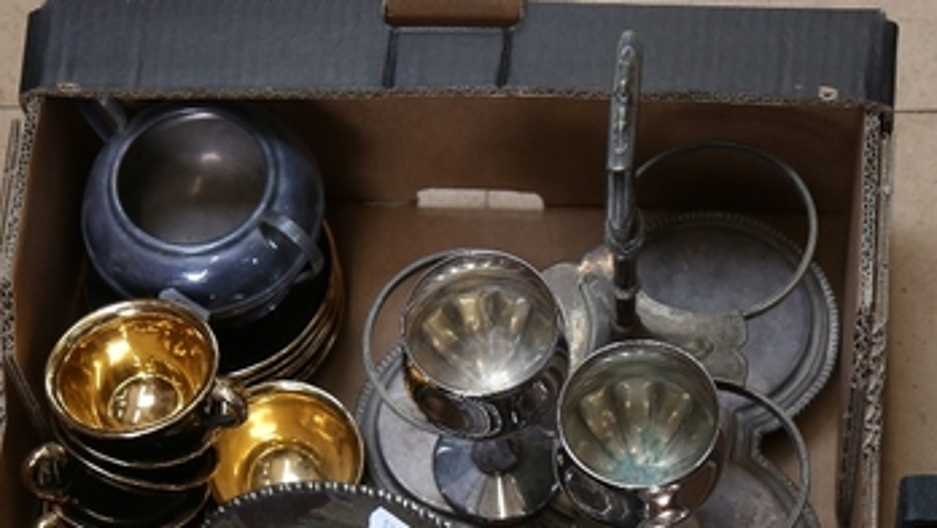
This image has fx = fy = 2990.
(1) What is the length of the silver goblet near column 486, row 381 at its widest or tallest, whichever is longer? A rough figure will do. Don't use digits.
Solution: Thirteen centimetres.
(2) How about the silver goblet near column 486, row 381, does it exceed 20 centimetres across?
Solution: No.
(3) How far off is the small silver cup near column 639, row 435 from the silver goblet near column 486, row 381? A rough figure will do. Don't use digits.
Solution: Eight centimetres.
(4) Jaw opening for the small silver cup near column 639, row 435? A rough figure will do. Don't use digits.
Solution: Eight centimetres.
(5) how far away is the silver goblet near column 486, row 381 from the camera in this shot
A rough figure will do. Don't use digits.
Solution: One hundred forty-seven centimetres.
